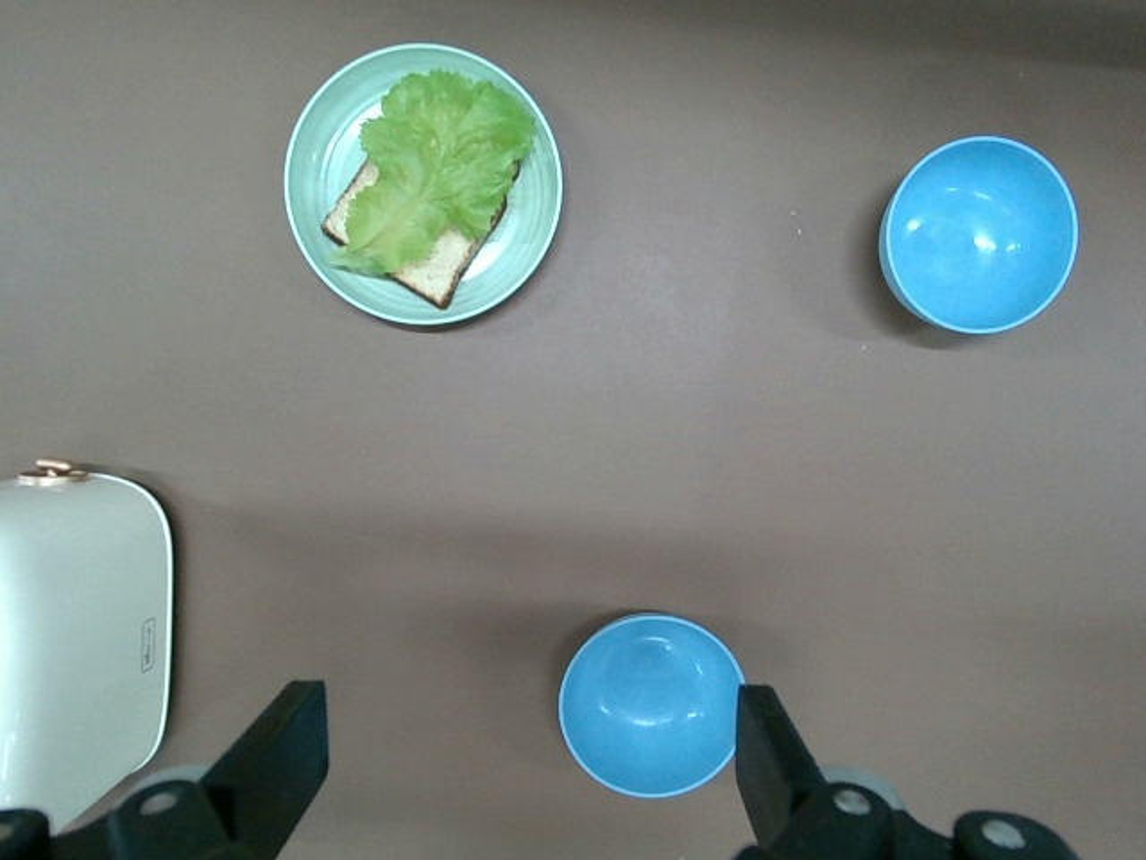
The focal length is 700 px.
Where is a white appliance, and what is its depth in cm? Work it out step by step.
Pixel: (85, 538)
Endpoints: (86, 473), (86, 808)
Apparent size = 808 - 473 = 335 px
True size ≈ 22.3 cm
Depth = focal length * true size / apparent size = 700 * 22.3 / 335 = 46.6 cm
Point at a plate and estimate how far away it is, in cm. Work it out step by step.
Pixel: (324, 153)
Endpoints: (423, 43), (423, 325)
Apparent size = 325 - 43 = 282 px
True size ≈ 19.7 cm
Depth = focal length * true size / apparent size = 700 * 19.7 / 282 = 48.9 cm
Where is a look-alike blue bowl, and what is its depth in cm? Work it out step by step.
Pixel: (980, 223)
Endpoints: (978, 137), (978, 332)
Apparent size = 332 - 137 = 195 px
True size ≈ 13.2 cm
Depth = focal length * true size / apparent size = 700 * 13.2 / 195 = 47.4 cm
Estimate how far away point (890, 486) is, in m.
0.533
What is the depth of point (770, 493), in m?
0.533
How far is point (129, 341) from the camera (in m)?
0.518
